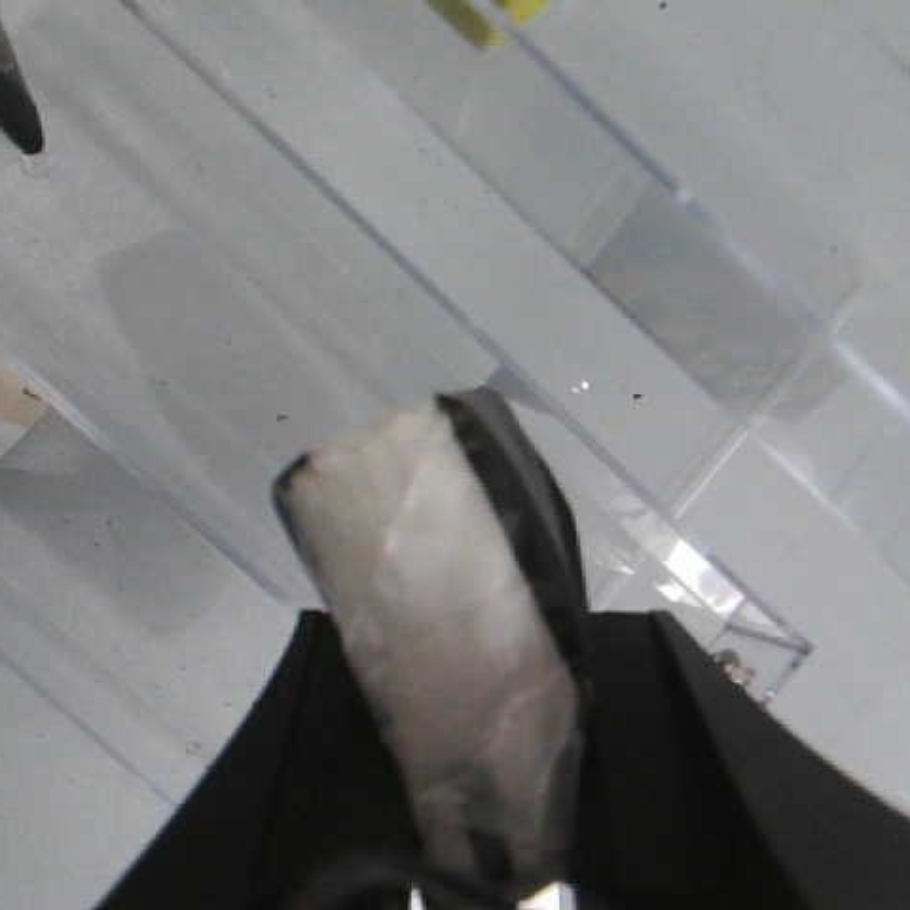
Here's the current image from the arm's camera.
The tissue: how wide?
Around 1.0in across.
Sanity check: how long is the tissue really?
It's about 1.8in long.
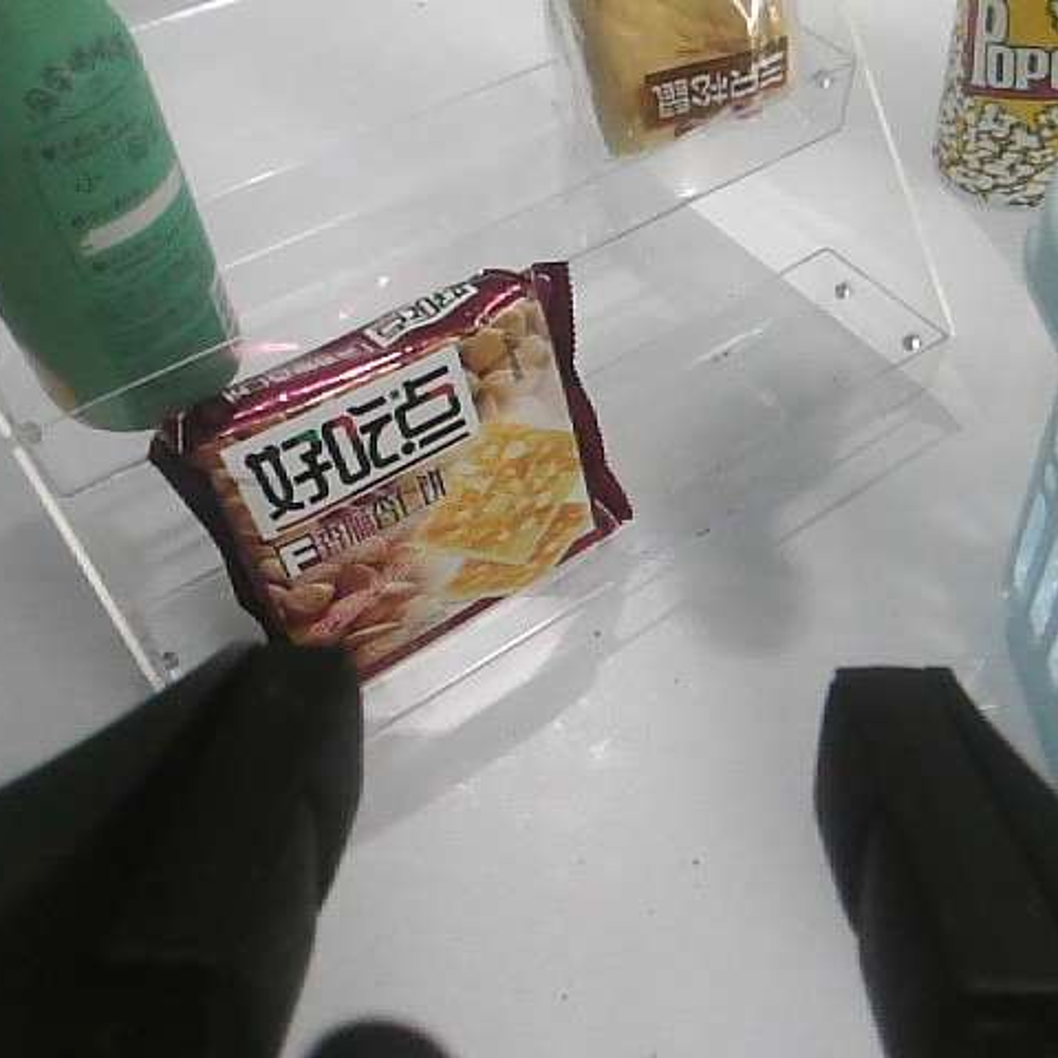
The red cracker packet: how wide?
Around 5.3in across.
